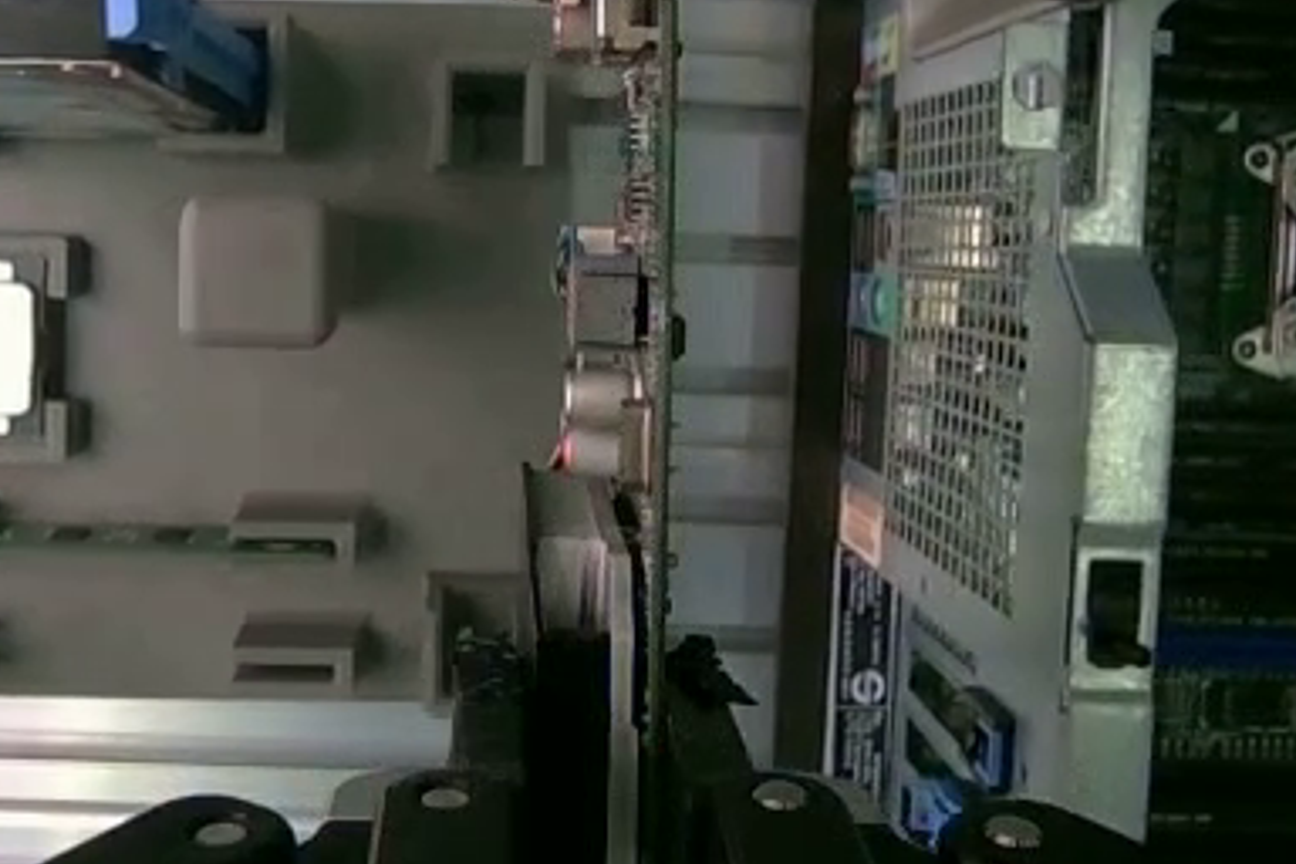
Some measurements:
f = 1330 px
Edge to edge, how wide is the square block at x=248, y=248? That'd be about 2.8 cm.
